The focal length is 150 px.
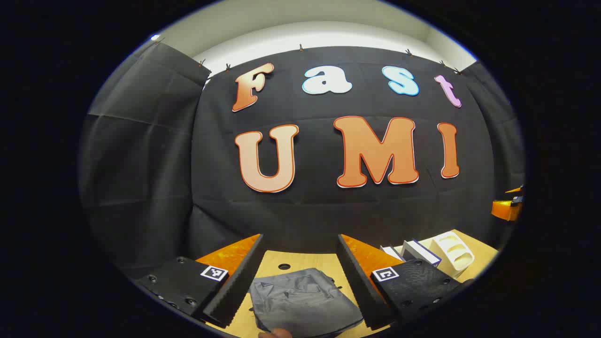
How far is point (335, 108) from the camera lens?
1.685 feet

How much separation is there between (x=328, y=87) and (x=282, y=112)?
0.739 ft

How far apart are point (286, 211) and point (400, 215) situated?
50.7cm

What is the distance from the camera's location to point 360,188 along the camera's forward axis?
1.807ft

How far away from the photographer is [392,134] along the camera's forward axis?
1.505 ft

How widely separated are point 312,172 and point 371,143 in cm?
26.3

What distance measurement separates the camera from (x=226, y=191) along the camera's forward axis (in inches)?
26.16

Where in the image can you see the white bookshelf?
[452,253]

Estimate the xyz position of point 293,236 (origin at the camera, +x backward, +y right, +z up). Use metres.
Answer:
(-0.663, -0.029, -0.353)

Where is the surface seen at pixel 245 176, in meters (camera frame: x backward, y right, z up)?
(-0.630, -0.238, -0.021)

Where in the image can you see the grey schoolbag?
[303, 300]

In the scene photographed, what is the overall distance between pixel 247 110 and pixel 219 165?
32.3 cm

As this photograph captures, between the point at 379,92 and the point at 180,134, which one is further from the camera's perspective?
the point at 180,134

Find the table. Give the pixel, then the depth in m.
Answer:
(300, 260), 0.621 m

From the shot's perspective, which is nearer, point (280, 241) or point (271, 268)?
point (271, 268)

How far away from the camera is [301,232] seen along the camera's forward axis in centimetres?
65.0

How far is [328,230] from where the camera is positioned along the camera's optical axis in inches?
24.49

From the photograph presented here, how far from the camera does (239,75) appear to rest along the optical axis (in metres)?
0.602

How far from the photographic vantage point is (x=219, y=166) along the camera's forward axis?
65.3 cm

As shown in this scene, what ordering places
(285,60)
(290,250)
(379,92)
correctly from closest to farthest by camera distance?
(379,92) < (285,60) < (290,250)
